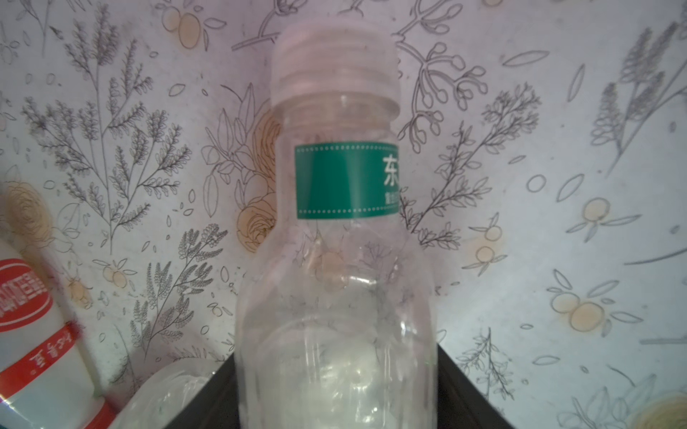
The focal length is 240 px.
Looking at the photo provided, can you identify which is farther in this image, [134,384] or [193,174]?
[134,384]

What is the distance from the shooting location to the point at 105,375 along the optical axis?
6.75 inches

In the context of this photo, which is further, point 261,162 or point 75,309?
point 75,309

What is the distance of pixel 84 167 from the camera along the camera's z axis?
13.4cm

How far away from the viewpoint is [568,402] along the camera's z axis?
108 millimetres

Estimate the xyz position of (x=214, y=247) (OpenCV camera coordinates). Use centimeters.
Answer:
(-6.7, 1.9, 12.8)

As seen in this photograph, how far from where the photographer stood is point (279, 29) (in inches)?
3.87

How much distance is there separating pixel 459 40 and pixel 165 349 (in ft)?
0.717

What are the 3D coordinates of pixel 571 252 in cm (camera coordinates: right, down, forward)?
(9.1, 1.6, 9.5)

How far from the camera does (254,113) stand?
10.8 cm

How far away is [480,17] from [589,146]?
5.8 centimetres

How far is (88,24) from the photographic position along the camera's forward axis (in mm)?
115

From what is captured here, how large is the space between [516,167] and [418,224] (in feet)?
0.137

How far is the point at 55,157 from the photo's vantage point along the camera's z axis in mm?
137

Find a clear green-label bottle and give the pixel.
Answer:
[345,178]

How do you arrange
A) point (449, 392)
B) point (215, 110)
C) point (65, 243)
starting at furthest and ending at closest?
point (65, 243) → point (215, 110) → point (449, 392)

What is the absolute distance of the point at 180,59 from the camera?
109 mm

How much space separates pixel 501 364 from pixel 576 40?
0.405ft
